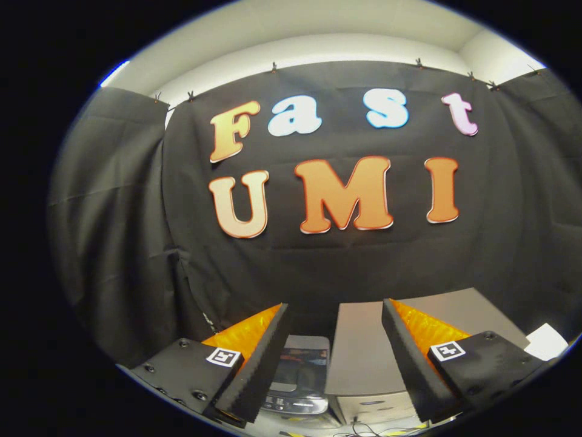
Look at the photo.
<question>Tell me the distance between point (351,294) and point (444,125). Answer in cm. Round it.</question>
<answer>99</answer>
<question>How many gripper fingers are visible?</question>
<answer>There are two gripper fingers visible.</answer>
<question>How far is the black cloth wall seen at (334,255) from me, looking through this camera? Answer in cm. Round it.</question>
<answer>78</answer>
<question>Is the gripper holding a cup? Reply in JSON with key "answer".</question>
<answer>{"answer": "no"}</answer>
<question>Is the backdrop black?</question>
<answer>Yes, the backdrop is black.</answer>
